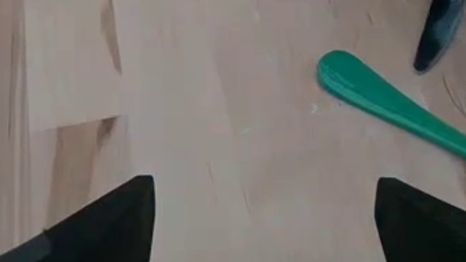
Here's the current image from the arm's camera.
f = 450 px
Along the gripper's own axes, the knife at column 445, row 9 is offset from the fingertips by 9.5 centimeters right, 2.9 centimeters up and 12.6 centimeters forward.
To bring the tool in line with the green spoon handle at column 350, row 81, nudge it right.
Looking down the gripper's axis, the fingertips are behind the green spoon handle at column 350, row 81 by 10.1 centimeters.
